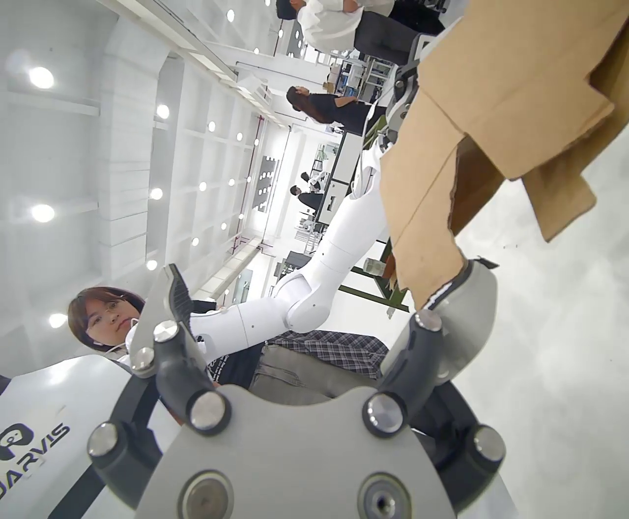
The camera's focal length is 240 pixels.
What's the camera depth reading for the spot at column 161, row 152? A rough figure will do.
4.5m.
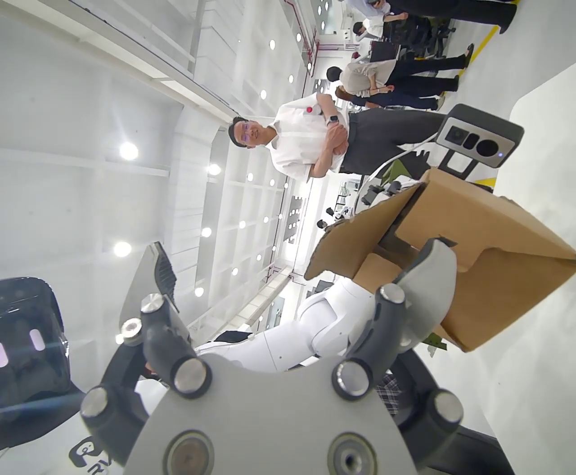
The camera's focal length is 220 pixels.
What's the camera depth reading for the spot at column 171, row 22? A rough figure will do.
3.7m.
